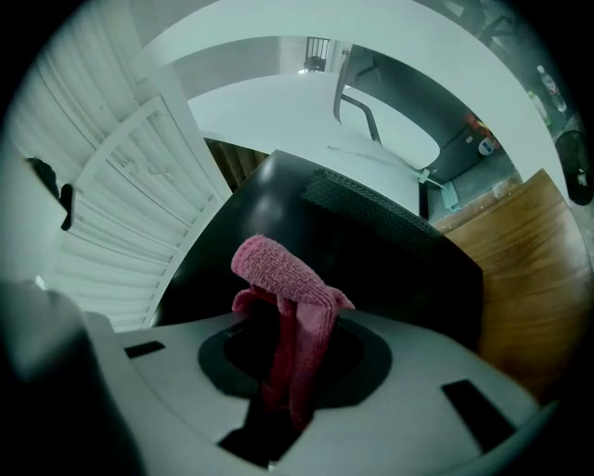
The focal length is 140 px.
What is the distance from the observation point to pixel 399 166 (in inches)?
36.32

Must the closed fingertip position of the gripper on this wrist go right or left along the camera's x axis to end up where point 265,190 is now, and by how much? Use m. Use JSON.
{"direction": "left", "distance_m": 0.029}

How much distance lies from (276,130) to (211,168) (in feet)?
3.57

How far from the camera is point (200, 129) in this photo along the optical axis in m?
1.17

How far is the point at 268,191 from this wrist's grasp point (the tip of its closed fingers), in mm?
128

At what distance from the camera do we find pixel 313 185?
0.567ft

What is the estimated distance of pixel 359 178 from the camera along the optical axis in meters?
0.99

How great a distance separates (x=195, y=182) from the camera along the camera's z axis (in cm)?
175.8

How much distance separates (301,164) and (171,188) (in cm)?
210.0

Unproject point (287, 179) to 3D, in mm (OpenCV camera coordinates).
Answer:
(-10, -72, 175)

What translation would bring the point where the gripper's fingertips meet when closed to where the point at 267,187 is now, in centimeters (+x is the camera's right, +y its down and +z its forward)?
(-2.7, -11.4, 6.5)

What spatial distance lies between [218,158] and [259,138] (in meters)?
1.20

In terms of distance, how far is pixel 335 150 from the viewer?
105.9 cm

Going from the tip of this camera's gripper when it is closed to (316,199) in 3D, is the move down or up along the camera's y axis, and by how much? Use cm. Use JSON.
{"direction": "up", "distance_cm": 9.7}

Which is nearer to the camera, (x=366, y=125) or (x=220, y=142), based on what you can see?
(x=366, y=125)

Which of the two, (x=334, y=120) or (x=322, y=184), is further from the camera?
(x=334, y=120)

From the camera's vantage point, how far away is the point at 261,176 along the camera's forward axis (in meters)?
0.18

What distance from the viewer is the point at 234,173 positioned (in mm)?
2173

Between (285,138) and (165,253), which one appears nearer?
(285,138)

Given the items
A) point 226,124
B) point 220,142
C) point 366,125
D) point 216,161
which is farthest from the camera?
point 216,161

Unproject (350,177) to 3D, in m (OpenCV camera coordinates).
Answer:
(0.428, -0.448, 0.991)

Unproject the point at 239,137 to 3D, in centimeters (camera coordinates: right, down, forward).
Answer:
(-51.0, -91.5, 110.1)

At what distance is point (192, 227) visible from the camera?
6.680ft

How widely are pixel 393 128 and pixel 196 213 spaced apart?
2695mm

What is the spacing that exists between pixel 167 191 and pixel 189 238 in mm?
847

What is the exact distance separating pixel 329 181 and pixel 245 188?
111 millimetres

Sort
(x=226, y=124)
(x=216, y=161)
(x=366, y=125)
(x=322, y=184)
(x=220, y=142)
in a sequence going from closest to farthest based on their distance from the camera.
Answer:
1. (x=322, y=184)
2. (x=366, y=125)
3. (x=226, y=124)
4. (x=220, y=142)
5. (x=216, y=161)
